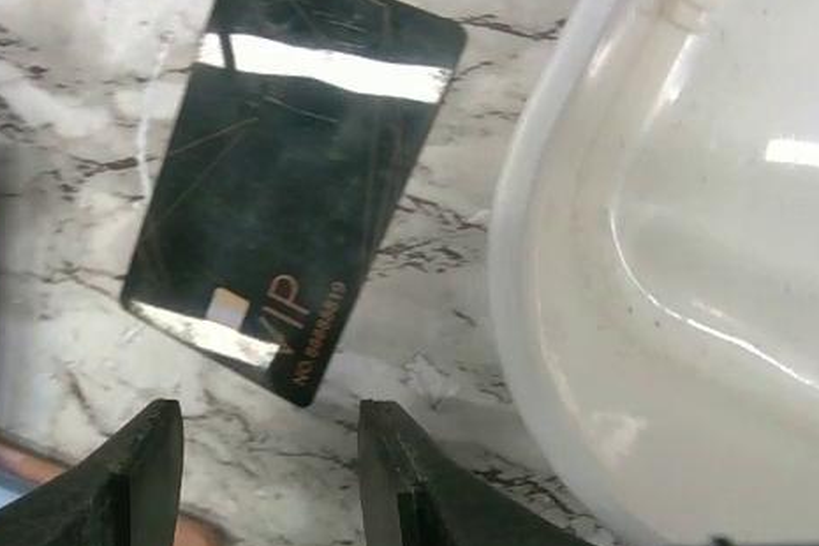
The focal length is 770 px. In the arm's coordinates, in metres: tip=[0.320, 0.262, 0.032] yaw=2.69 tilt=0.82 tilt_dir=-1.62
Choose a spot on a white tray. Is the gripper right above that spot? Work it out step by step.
White tray: at (788, 212)
Spot straight below the gripper: (311, 393)
Error right in the image ≈ 0.087 m
Error up in the image ≈ 0.040 m
Image right, in the arm's axes = (cos(yaw), sin(yaw)) = (cos(2.69), sin(2.69)) = (-0.900, 0.436)
Image up, in the arm's axes = (-sin(yaw), cos(yaw)) = (-0.436, -0.900)
Move = error right · image right + error up · image up = 0.087 · (-0.900, 0.436) + 0.040 · (-0.436, -0.900) = (-0.096, 0.002) m
New position = tip + move = (0.320, 0.262) + (-0.096, 0.002) = (0.224, 0.264) m
Distance to move = √((-0.096)² + 0.002²) = 0.096 m
Lined up (within 0.02 m)? 0.096 ≥ 0.02, so no
